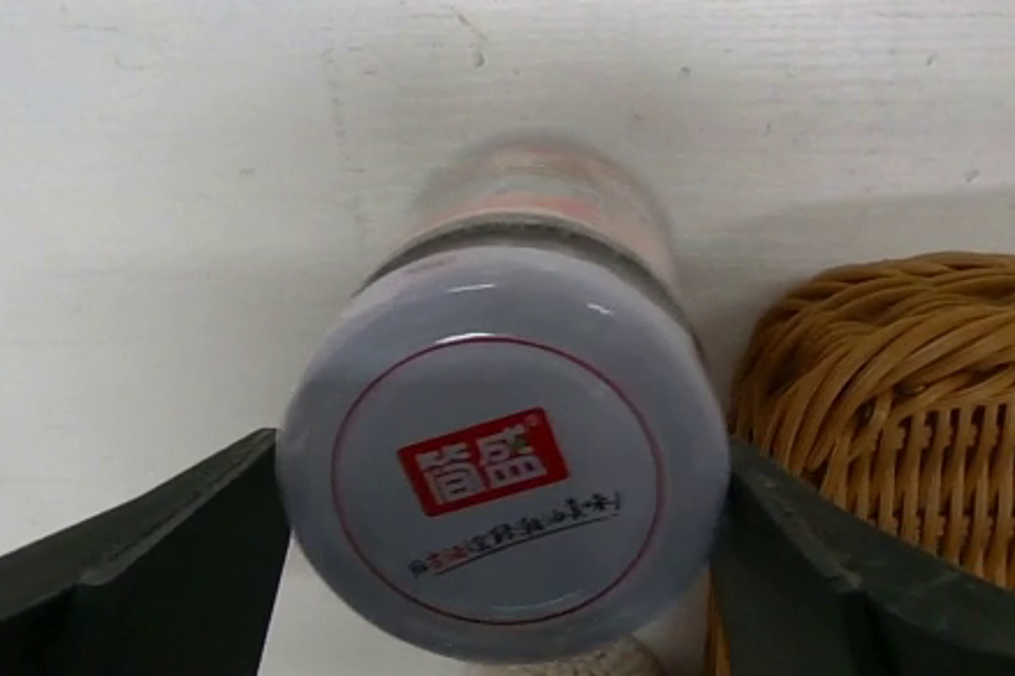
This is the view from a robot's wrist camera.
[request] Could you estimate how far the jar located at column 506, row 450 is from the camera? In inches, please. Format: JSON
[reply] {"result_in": 4.6}
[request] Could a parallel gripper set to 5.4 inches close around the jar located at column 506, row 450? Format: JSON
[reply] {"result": true}
